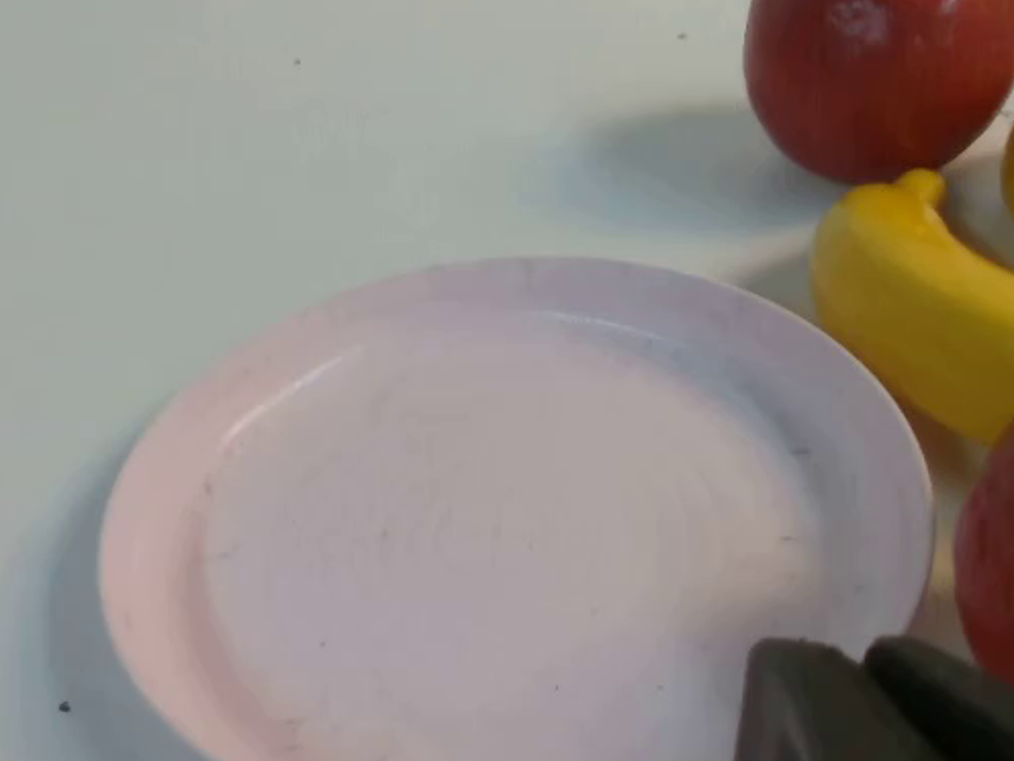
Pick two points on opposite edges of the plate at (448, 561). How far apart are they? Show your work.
Physical span ≈ 18.4 cm
Edges: (101, 553), (931, 553)
Apparent span = 931 − 101 = 830 px
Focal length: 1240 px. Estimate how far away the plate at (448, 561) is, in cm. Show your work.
Depth = focal length × physical span ÷ apparent span = 1240 × 18.4 ÷ 830 = 27.5 cm
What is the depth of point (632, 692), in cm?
26.1
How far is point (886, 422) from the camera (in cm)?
28.7
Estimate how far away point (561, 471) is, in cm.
31.3
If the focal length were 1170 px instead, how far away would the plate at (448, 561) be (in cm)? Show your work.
Depth = focal length × physical span ÷ apparent span = 1170 × 18.4 ÷ 830 = 25.9 cm
